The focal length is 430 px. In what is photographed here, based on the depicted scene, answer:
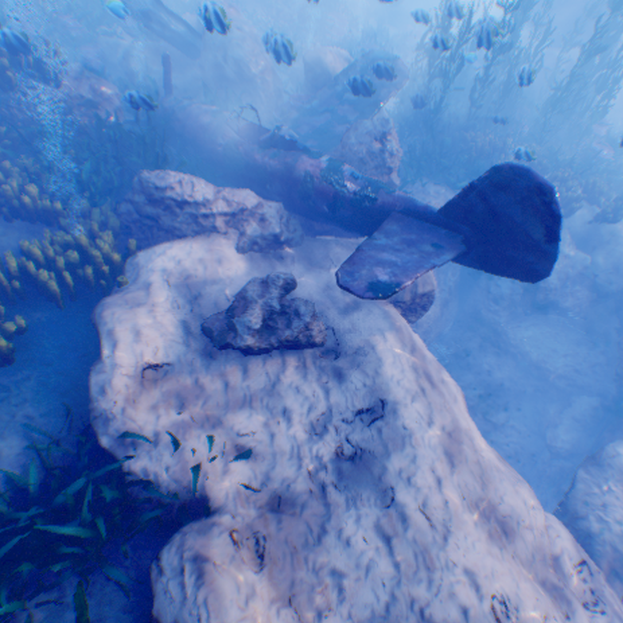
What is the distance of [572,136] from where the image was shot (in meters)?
16.3

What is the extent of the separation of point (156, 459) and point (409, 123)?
14686 millimetres

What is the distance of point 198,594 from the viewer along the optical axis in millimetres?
3945

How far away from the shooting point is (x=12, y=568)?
439cm

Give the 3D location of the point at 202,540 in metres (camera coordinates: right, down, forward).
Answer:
(-1.07, 2.30, 4.39)

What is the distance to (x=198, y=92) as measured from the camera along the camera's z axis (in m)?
14.8

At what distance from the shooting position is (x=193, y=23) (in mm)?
17816

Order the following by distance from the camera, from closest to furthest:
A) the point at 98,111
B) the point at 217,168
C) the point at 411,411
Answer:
the point at 411,411, the point at 217,168, the point at 98,111

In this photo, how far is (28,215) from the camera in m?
8.53

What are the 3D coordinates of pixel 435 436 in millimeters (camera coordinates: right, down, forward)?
(1678, 1685, 5594)

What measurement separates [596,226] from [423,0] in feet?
116

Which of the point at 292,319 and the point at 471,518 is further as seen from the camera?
the point at 292,319

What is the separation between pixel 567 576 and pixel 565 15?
85.8 ft

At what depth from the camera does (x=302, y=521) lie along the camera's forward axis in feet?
16.3

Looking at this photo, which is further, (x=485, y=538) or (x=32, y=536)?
(x=485, y=538)

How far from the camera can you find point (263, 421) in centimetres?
600

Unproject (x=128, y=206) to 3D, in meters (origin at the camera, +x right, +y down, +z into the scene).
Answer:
(-3.39, -1.96, 8.58)

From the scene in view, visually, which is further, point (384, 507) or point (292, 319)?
point (292, 319)

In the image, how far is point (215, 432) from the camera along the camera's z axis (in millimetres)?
5762

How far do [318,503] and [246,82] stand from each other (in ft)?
44.6

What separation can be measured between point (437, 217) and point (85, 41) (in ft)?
54.2

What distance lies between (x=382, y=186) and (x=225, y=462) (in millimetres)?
5394

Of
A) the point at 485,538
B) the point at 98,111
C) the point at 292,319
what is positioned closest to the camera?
the point at 485,538
